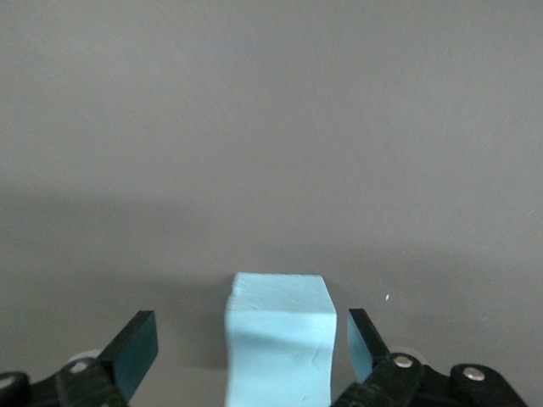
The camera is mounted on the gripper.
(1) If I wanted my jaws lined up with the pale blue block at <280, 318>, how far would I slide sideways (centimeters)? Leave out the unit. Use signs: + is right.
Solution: 1.4
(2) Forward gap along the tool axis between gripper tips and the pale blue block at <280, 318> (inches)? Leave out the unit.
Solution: 0.5
